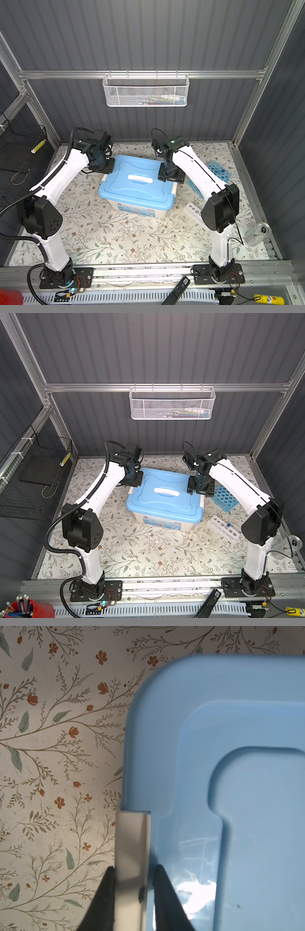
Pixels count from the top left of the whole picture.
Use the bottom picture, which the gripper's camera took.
Is the lid at (273,784) higher or lower than the gripper's aim point in the wrist camera, and by what distance, in cm? Shift 4.4 cm up to line up.
Straight-line distance, gripper fingertips to the white latch at (131,837), in cm? The white latch at (131,837) is 2.4 cm away.
From the fingertips, how far forward (along the gripper axis) is the lid at (273,784), in cm? Approximately 1.9 cm.
Which way should I jog the tool to line it up with the lid at (273,784), left or right? Pretty sure it's right.
